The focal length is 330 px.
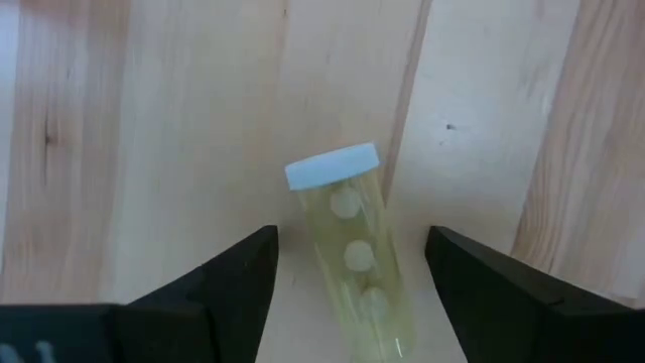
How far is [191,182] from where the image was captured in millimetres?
106

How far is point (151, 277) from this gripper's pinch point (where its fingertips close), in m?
0.071

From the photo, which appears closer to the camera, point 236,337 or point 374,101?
point 236,337

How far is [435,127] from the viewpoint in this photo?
98mm

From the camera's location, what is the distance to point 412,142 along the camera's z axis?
0.099 meters

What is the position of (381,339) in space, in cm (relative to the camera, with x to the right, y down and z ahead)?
(1.8, 5.1, 10.7)

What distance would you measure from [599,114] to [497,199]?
3.7 centimetres

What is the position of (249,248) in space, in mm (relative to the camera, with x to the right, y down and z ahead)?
(-20, 17, 85)

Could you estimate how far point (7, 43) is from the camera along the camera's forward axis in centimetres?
10.8

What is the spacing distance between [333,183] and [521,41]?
69 mm

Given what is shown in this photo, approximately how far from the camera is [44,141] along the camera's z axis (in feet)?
0.357

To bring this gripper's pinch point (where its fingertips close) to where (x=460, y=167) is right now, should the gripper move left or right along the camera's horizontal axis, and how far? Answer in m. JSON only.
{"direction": "right", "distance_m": 0.030}

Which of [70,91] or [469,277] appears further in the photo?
[70,91]

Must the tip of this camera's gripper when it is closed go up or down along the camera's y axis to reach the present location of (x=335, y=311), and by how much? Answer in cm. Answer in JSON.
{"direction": "down", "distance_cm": 2.4}

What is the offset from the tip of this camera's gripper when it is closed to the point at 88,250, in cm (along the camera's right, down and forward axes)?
(-9.2, 0.5, 0.1)

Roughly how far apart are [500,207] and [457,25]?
0.055 meters

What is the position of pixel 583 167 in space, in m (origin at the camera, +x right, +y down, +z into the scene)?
(0.076, -0.004, 0.096)

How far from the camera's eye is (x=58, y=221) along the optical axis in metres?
0.111

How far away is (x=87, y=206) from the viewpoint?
10.9 cm

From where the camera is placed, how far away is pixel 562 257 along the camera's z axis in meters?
0.098

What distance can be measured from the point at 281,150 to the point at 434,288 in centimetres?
6.5

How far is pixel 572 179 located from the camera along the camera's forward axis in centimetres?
9.6

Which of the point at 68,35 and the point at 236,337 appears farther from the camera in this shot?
the point at 68,35

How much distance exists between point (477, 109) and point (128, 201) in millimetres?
115

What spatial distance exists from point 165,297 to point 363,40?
0.084 meters
